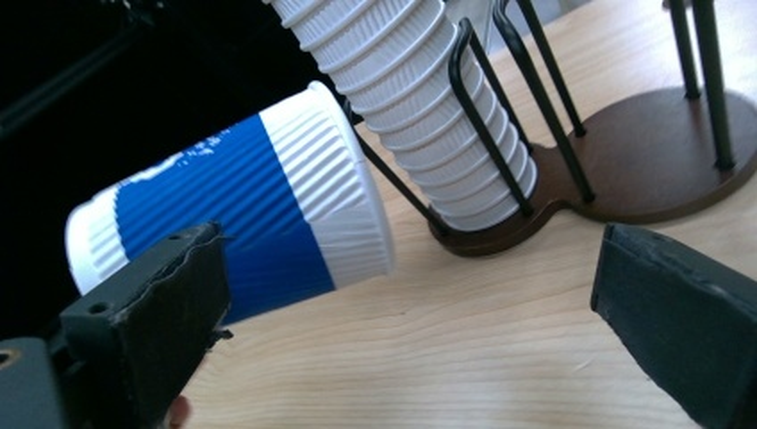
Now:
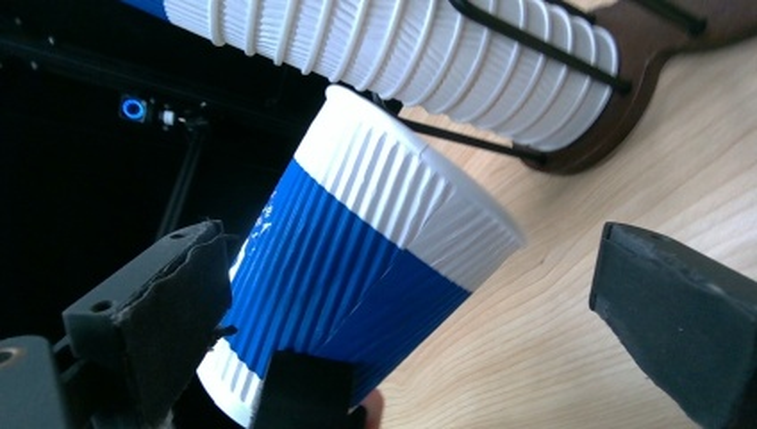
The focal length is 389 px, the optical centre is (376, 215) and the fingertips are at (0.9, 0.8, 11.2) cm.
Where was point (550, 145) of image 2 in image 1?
[455, 225]
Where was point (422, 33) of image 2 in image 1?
[415, 81]
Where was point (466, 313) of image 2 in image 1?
[318, 328]
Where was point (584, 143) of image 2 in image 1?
[480, 237]
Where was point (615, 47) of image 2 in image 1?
[535, 178]
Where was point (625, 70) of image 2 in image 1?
[534, 199]
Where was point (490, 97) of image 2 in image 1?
[435, 161]
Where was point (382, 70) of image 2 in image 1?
[368, 89]
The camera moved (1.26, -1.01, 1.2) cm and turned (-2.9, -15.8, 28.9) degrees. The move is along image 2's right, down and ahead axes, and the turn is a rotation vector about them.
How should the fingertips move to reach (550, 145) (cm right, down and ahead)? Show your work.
Match in image 1: (455, 225)
Lens distortion: small, but the point shifts too little to triangulate reliably
Estimated depth ≈ 24.4 cm
Right of the camera = (x - centre x) × depth / focal length = (550 - 376) × 24.4 / 389 = 10.9 cm
Down from the camera = (y - centre y) × depth / focal length = (145 - 215) × 24.4 / 389 = -4.4 cm
Offset = (right, down, depth) - fingertips = (10.9, -4.4, 24.4) - (0.9, 0.8, 11.2) = (10.0, -5.2, 13.2) cm
Between the fingers? no
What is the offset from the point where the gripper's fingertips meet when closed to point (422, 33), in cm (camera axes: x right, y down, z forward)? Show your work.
Match in image 1: (415, 81)
Lens distortion: small
Without the rotation = (415, 81) rotated by (2.9, 15.8, -28.9) degrees = (445, 23)
Parallax in x = 445 - 422 = 23 px
Pixels from centre = 445 - 376 = 69 px
Depth = (focal length × move right - pixels from centre × move ahead) / parallax = (389 × 1.26 - 69 × 1.2) / 23 = (490.14 - 82.8) / 23 = 407.34 / 23 = 17.7 cm
Right of the camera = (x - centre x) × depth / focal length = (422 - 376) × 17.7 / 389 = 2.1 cm
Down from the camera = (y - centre y) × depth / focal length = (33 - 215) × 17.7 / 389 = -8.3 cm
Offset = (right, down, depth) - fingertips = (2.1, -8.3, 17.7) - (0.9, 0.8, 11.2) = (1.2, -9.1, 6.5) cm
Between the fingers? no
